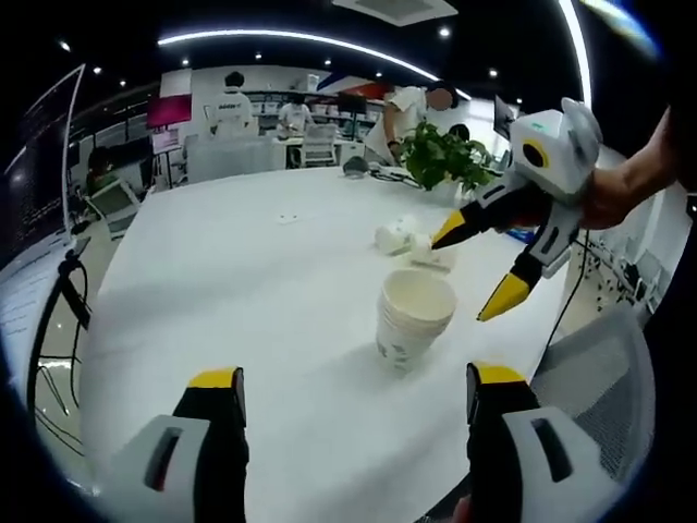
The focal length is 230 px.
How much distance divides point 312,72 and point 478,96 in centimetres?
413.5

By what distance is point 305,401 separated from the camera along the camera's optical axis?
0.207 meters

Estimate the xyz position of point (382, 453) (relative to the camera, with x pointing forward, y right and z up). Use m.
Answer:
(0.164, 0.028, -0.187)

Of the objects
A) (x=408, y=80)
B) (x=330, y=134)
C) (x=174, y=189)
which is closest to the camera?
(x=174, y=189)

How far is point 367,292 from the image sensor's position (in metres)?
0.367

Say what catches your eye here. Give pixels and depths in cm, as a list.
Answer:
- potted plant [440, 163]: 72.1 cm
- white table [239, 283]: 34.5 cm

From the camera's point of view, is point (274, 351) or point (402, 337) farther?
point (274, 351)

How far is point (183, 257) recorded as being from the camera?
37.8cm

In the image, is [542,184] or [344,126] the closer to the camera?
[542,184]

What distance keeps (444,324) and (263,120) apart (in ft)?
17.022

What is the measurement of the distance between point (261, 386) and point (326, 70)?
631.5 cm

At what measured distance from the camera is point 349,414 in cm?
20.0

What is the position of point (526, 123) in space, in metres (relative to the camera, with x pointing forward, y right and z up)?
(0.120, 0.137, 0.109)

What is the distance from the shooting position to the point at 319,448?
6.47 inches

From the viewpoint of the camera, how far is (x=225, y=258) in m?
0.397

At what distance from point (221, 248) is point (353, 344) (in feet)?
1.099

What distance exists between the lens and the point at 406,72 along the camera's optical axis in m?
4.209

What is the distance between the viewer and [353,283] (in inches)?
15.02
